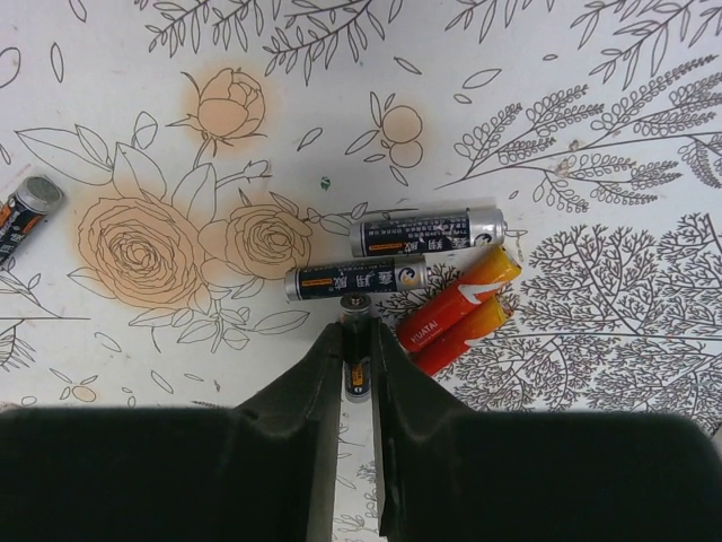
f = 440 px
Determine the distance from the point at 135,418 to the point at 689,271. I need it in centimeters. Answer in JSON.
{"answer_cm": 15.4}
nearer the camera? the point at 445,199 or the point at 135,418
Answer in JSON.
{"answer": "point at 135,418"}
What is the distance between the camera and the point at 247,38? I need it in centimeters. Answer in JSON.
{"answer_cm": 10.4}
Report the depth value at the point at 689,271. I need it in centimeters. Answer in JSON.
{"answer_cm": 13.3}
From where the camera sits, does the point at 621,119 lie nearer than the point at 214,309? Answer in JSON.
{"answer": true}
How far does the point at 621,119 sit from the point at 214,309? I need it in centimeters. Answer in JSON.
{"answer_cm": 13.1}
